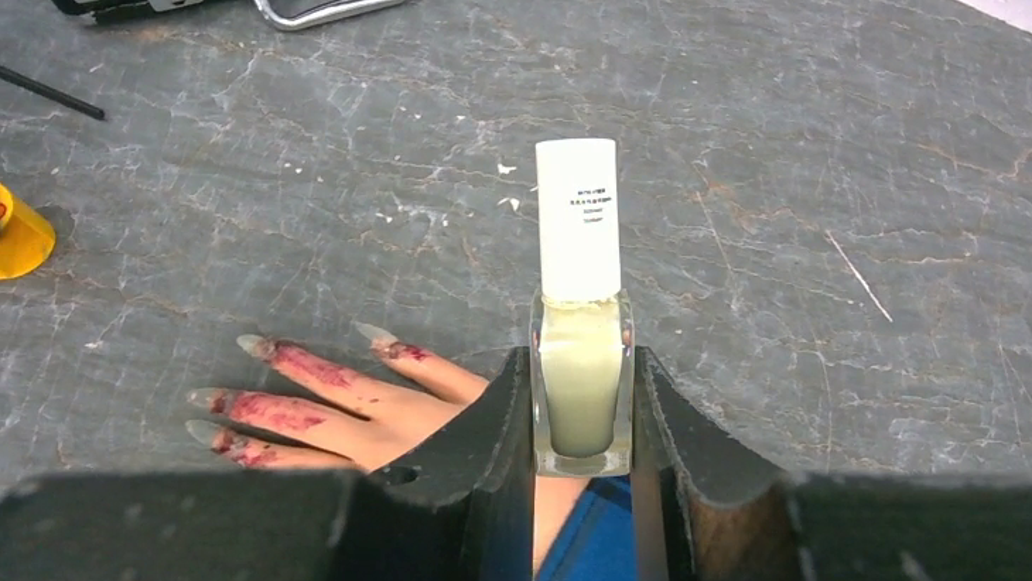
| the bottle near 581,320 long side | 6.6 cm |
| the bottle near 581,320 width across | 2.0 cm |
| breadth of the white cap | 1.5 cm |
